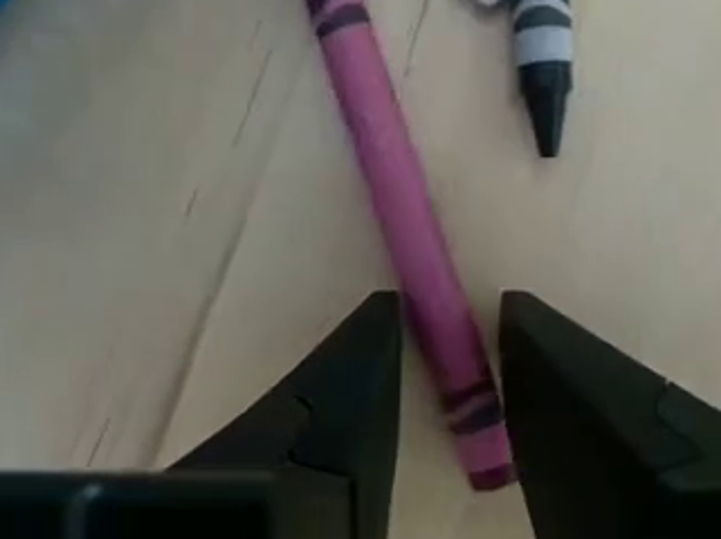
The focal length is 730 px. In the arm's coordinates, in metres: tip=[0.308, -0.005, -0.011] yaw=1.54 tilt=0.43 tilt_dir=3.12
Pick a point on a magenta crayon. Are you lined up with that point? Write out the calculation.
Magenta crayon: pixel (439, 308)
Going straight down, the gripper lands at: (454, 318)
Error right in the picture ≈ -0.003 m
Error up in the picture ≈ 0.002 m
Picture right, in the arm's axes = (cos(yaw), sin(yaw)) = (cos(1.54), sin(1.54)) = (0.031, 1.000)
Picture up, in the arm's axes = (-sin(yaw), cos(yaw)) = (-1.000, 0.031)
Move = error right × picture right + error up × picture up = -0.003 × (0.031, 1.000) + 0.002 × (-1.000, 0.031) = (-0.002, -0.003) m
New position = tip + move = (0.308, -0.005) + (-0.002, -0.003) = (0.306, -0.008) m
Length of the move = √((-0.002)² + (-0.003)²) = 0.004 m
Lined up (within 0.02 m)? 0.004 < 0.02, so yes
